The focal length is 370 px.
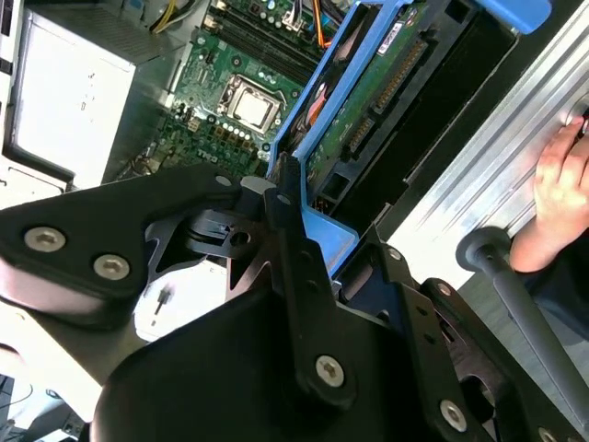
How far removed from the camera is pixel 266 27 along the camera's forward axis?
384 millimetres

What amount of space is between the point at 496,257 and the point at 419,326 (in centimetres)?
51.3

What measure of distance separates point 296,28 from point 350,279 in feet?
1.06

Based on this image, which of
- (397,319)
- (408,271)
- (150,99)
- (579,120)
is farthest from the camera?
(579,120)

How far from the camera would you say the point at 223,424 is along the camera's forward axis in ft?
0.18

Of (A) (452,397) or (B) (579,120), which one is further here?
(B) (579,120)

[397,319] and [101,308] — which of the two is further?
[397,319]

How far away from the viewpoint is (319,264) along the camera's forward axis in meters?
0.09

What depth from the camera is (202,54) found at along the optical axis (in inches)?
15.66

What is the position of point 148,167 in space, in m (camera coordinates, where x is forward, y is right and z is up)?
(0.449, -0.179, 0.064)

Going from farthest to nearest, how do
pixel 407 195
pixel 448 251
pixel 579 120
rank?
pixel 448 251
pixel 579 120
pixel 407 195

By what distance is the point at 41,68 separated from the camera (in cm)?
27.9

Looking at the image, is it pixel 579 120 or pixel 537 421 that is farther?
pixel 579 120

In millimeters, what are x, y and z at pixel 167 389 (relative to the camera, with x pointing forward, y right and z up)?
(55, -19, -26)

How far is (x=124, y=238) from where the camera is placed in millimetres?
74

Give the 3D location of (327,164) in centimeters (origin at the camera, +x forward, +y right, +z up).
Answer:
(13.6, 1.3, 2.0)

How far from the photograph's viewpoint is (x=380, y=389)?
73 millimetres

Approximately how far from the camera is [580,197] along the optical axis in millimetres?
443

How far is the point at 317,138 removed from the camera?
0.15 metres

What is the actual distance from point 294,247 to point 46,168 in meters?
0.32

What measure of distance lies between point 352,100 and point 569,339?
0.72 metres

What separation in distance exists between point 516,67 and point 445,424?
28.1 centimetres

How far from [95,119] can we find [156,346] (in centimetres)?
29.6
